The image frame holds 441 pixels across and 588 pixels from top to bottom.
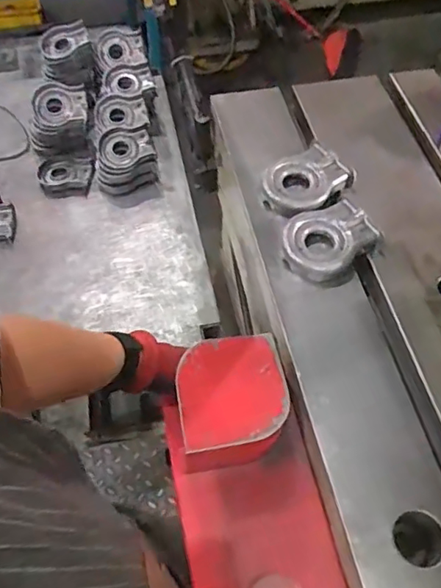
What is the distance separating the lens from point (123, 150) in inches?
49.48

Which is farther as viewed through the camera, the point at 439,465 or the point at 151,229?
the point at 151,229

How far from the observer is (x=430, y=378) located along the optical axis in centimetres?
61.7

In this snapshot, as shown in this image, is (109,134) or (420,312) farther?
(109,134)

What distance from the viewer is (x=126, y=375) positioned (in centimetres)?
57.2

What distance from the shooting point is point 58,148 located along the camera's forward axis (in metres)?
1.327

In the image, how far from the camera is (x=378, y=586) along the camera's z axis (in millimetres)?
531

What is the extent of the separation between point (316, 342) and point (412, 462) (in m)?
0.168

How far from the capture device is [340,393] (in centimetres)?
62.1

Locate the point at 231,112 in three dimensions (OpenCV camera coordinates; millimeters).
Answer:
(18, -303, 904)

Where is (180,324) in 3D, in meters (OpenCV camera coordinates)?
(-0.080, 0.061, 1.096)

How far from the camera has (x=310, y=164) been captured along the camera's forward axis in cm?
76.6

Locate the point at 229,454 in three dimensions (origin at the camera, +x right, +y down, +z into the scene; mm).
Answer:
(10, 179, 613)

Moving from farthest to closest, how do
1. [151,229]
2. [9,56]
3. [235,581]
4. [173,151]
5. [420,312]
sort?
[9,56], [173,151], [151,229], [420,312], [235,581]

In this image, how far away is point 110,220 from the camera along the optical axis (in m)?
1.232

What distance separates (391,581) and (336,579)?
0.057 m

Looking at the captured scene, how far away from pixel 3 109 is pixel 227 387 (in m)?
1.080

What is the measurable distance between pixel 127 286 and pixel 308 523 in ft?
2.212

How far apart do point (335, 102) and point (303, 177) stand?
0.287 metres

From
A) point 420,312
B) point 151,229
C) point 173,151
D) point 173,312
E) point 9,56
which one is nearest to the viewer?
point 420,312

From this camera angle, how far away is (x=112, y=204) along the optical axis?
1261mm

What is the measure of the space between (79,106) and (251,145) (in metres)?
0.557

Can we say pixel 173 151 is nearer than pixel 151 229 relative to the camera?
No
